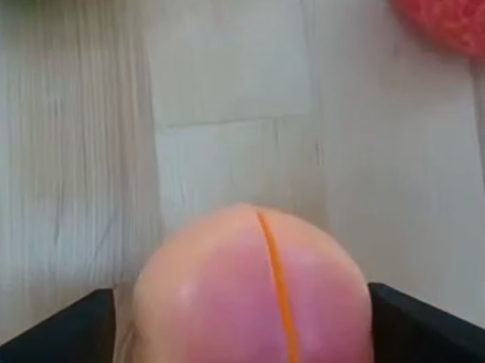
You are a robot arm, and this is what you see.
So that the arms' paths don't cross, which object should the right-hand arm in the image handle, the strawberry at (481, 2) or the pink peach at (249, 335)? the strawberry
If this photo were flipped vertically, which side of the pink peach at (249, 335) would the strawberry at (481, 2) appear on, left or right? right
